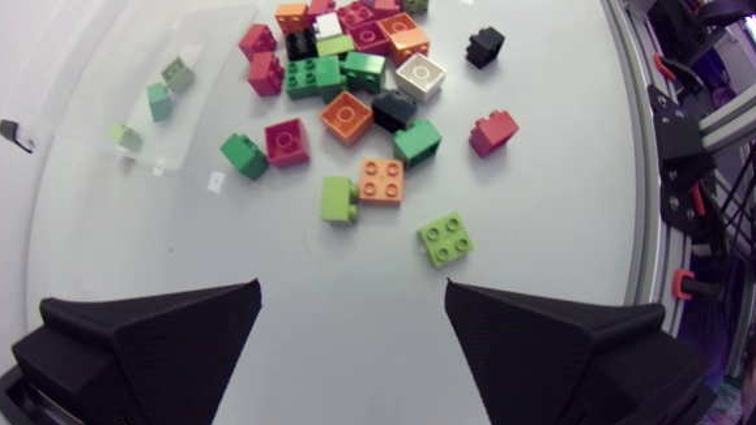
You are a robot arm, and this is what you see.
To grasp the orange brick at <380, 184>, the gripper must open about 3.1 centimeters.
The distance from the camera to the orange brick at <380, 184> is 21.8 centimeters.
